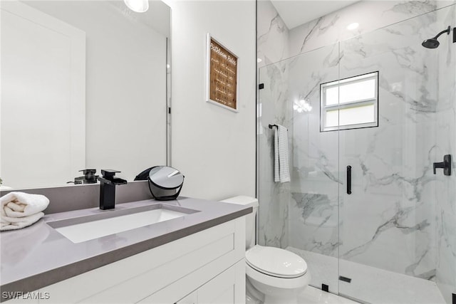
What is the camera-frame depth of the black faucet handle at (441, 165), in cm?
160.2
